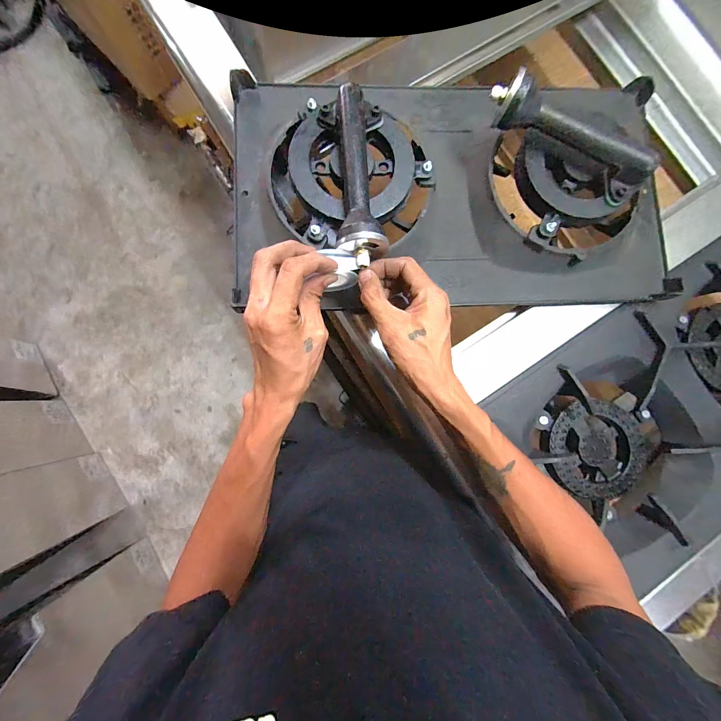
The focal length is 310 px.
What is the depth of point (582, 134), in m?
0.302
